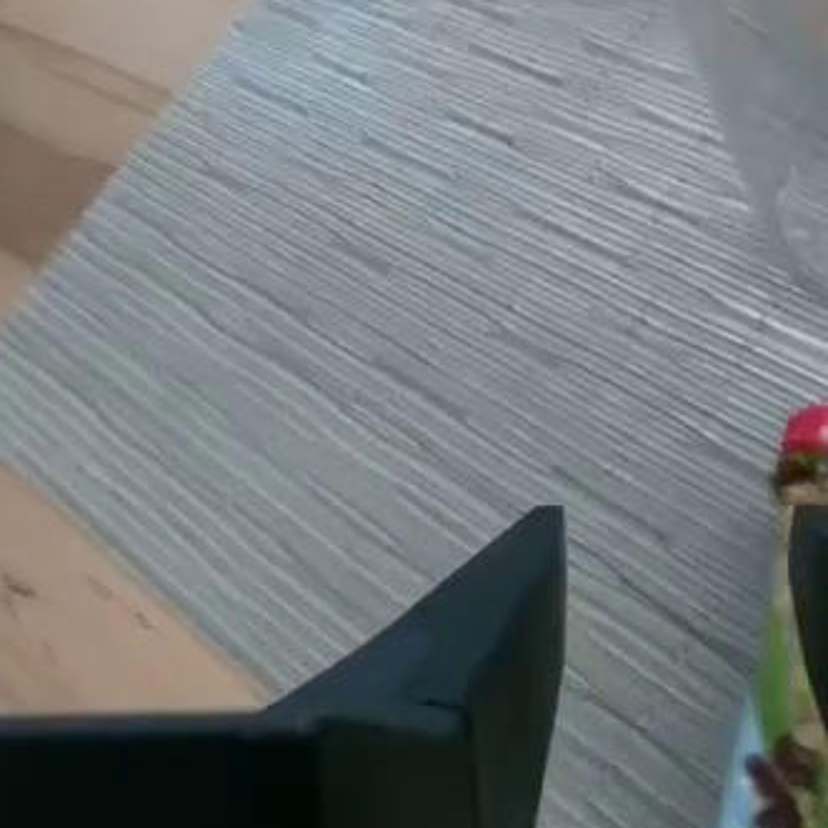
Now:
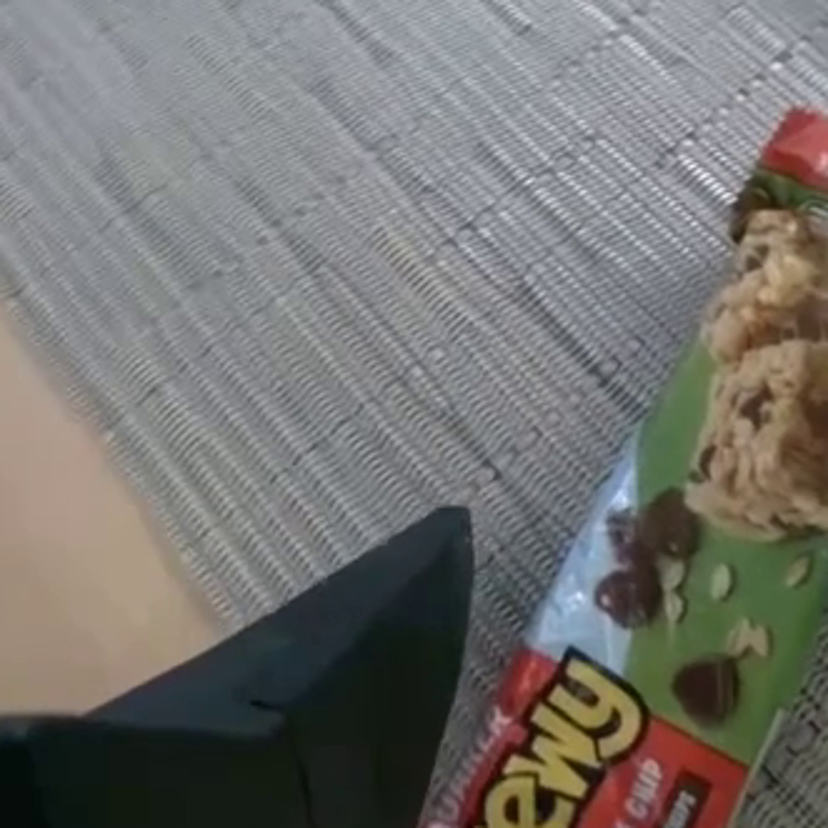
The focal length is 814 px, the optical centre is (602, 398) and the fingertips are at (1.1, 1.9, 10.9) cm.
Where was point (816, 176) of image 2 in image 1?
[826, 444]
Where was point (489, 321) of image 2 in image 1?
[602, 610]
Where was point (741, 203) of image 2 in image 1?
[775, 479]
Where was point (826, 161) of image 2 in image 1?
out of view
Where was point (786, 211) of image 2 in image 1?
[809, 482]
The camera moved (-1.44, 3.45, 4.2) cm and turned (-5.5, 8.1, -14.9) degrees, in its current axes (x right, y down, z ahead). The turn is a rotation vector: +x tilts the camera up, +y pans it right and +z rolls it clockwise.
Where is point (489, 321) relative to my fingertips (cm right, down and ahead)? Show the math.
In image 1: (602, 610)
Lens distortion: small
With the camera's turn undone = (602, 610) rotated by (5.5, -8.1, 14.9) degrees = (444, 510)
Disparity in y = 510 - 321 = 189 px
Pixels from centre = 510 - 398 = 112 px
Depth = (focal length * move down - pixels from centre * move ahead) / disparity = (814 * 3.45 - 112 * 4.2) / 189 = (2808.3 - 470.4) / 189 = 2337.9 / 189 = 12.4 cm
Right of the camera = (x - centre x) * depth / focal length = (489 - 602) * 12.4 / 814 = -1.7 cm
Down from the camera = (y - centre y) * depth / focal length = (321 - 398) * 12.4 / 814 = -1.2 cm
Offset = (right, down, depth) - fingertips = (-1.7, -1.2, 12.4) - (1.1, 1.9, 10.9) = (-2.8, -3.1, 1.5) cm
Between the fingers? no
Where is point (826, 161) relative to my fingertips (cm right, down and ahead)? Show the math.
In image 1: out of view, so can't triangulate
Estimated depth ~ 10.6 cm
Right of the camera = (x - centre x) * depth / focal length = (826 - 602) * 10.6 / 814 = 2.9 cm
Down from the camera = (y - centre y) * depth / focal length = (161 - 398) * 10.6 / 814 = -3.1 cm
Offset = (right, down, depth) - fingertips = (2.9, -3.1, 10.6) - (1.1, 1.9, 10.9) = (1.8, -5.0, -0.3) cm
Between the fingers? no
